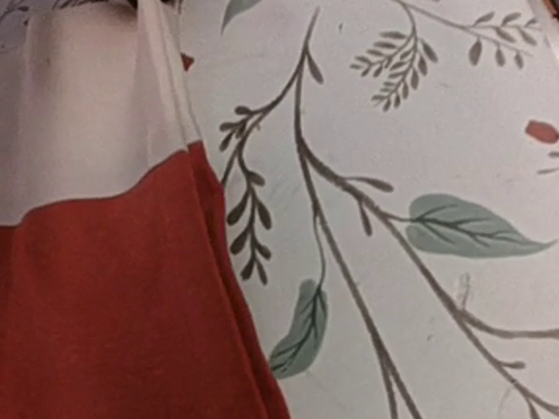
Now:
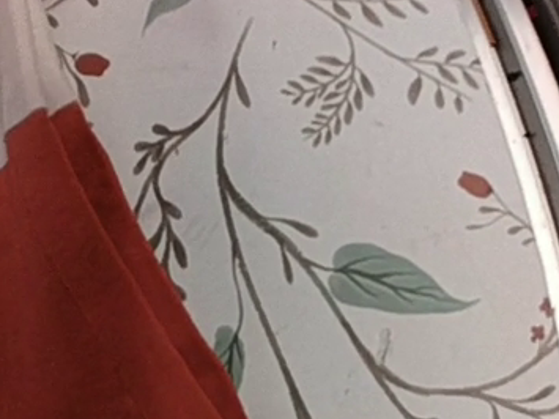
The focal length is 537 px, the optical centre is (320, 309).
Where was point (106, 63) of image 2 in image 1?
[190, 61]
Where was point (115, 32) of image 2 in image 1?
[197, 34]
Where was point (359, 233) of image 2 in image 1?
[433, 185]
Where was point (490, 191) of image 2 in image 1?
[558, 136]
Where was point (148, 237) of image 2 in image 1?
[235, 205]
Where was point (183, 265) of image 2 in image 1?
[267, 226]
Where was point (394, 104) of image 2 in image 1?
[457, 67]
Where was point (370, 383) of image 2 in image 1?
[453, 328]
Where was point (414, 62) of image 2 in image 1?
[473, 28]
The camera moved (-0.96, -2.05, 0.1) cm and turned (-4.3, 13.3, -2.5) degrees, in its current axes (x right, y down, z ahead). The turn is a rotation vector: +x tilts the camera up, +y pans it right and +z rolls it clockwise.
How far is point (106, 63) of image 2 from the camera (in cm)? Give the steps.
Match in image 1: (190, 61)
Lens distortion: too large to triangulate
Depth by eye ≈ 12.4 cm
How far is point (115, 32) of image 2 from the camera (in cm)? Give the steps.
Match in image 1: (197, 34)
Lens distortion: too large to triangulate
Depth by eye ≈ 12.5 cm
